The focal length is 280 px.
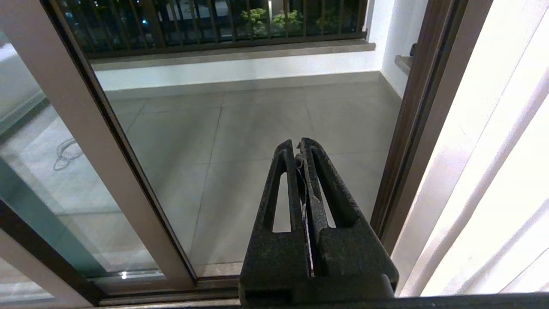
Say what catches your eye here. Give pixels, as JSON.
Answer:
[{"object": "stile", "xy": [86, 150]}]

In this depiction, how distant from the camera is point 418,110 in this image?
502 millimetres
